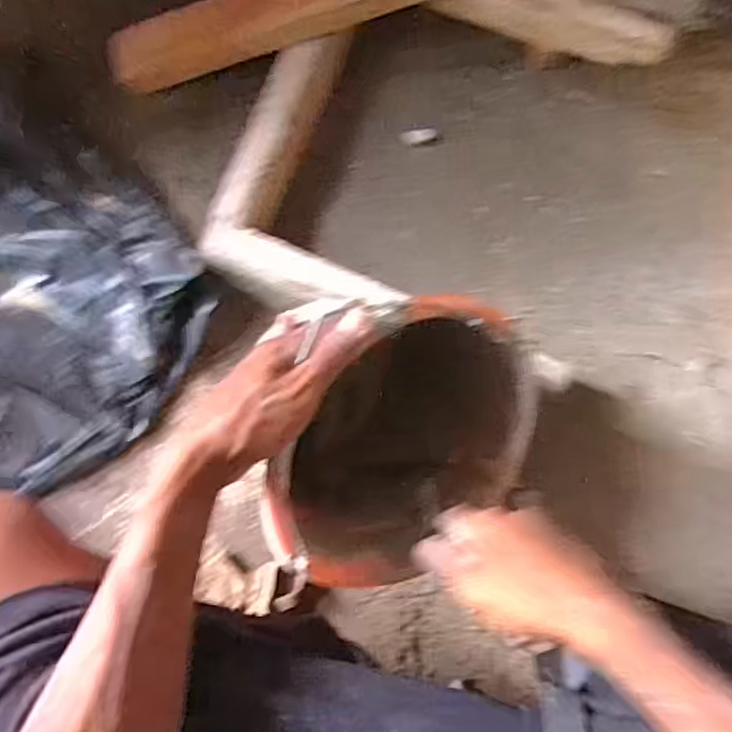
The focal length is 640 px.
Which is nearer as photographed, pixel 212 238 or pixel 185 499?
pixel 185 499

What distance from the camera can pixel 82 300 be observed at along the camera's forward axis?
65.1 centimetres

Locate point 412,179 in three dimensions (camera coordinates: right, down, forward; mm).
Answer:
(50, -202, 693)

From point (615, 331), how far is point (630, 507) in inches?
7.82

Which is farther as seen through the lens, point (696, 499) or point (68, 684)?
point (696, 499)

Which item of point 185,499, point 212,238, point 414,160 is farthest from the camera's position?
point 414,160

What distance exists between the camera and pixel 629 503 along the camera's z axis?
71.9cm

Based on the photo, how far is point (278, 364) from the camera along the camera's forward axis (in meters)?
0.399

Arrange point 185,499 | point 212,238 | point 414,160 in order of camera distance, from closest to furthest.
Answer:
point 185,499, point 212,238, point 414,160

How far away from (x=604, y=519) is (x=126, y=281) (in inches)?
22.66

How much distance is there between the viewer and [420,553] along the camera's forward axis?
1.509 ft

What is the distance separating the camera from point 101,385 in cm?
64.3

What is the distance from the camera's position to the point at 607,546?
28.32 inches

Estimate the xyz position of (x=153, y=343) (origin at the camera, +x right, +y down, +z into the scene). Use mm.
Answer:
(-210, -22, 631)

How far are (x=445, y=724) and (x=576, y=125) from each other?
62.7cm

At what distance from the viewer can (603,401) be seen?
71.6cm

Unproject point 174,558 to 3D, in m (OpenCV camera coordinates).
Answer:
(-0.103, 0.103, 0.344)

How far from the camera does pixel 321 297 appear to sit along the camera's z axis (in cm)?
62.1

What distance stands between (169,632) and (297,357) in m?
0.172

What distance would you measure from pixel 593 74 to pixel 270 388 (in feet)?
1.888

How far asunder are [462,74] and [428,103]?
0.046 meters

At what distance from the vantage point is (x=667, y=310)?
0.714 meters

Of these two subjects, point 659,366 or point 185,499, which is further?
point 659,366
